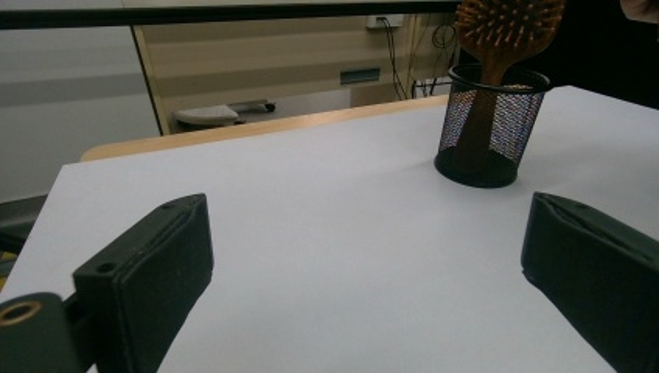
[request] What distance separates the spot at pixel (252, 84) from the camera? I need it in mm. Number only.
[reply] 1438
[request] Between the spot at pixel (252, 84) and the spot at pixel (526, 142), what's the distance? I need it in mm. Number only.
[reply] 1297
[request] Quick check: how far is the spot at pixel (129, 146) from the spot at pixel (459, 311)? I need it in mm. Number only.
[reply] 440
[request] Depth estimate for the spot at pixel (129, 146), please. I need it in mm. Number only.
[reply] 446
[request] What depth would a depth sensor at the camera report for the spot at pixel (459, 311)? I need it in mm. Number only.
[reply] 207
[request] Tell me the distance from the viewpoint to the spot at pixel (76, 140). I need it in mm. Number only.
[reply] 1225
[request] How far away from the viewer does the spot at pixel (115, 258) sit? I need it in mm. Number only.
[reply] 60
